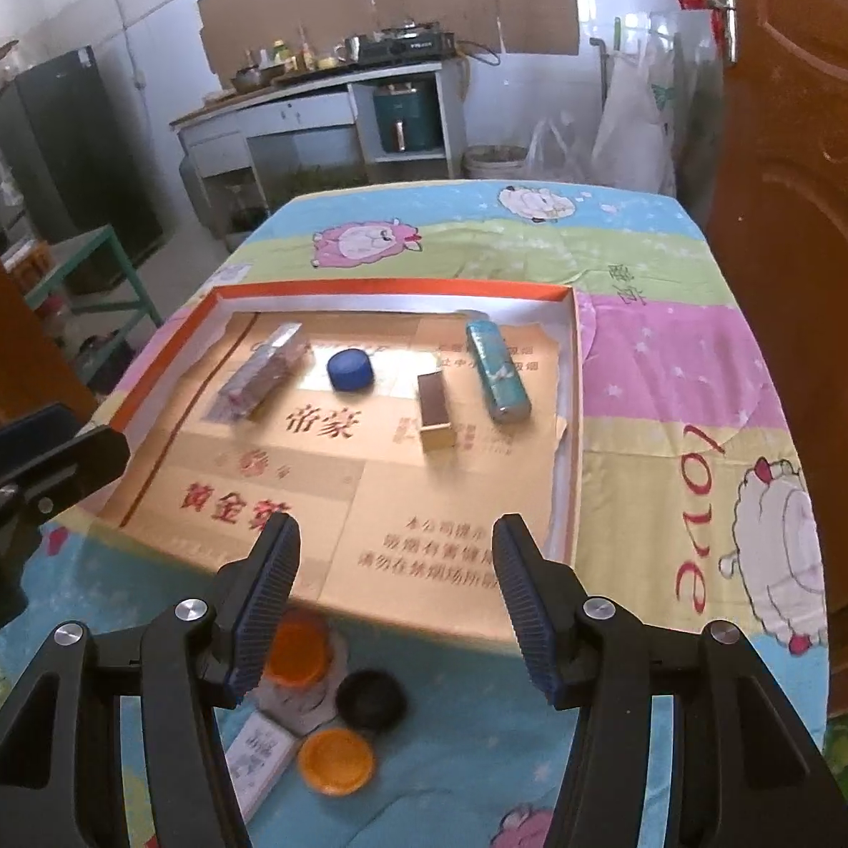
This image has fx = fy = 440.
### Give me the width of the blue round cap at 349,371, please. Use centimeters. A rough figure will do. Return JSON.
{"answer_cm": 3}

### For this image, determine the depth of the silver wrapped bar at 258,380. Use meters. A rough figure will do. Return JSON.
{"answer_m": 0.28}

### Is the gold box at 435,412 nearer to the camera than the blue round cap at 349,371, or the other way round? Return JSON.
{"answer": "gold box"}

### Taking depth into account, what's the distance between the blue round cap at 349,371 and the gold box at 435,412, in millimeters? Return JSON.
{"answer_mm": 72}

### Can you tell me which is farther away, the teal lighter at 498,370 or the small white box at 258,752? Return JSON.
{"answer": "teal lighter"}

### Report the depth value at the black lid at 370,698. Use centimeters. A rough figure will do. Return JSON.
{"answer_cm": 16}

